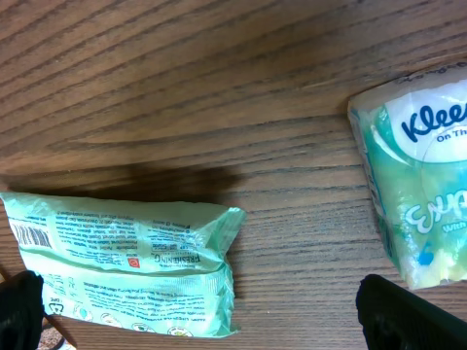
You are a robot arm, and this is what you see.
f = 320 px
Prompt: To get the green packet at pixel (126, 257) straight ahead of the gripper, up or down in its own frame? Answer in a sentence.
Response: In the gripper's own frame, pointing straight at the green packet at pixel (126, 257) requires the gripper to move down.

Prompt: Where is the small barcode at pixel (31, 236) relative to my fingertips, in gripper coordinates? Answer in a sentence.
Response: Move 0.089 m left, 0.024 m down and 0.059 m forward.

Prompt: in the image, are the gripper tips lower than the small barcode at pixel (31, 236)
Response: Yes.

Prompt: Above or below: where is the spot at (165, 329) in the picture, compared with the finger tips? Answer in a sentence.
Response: In the picture, the spot at (165, 329) is below the finger tips.

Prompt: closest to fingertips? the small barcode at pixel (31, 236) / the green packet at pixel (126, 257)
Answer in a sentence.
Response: It would be the green packet.

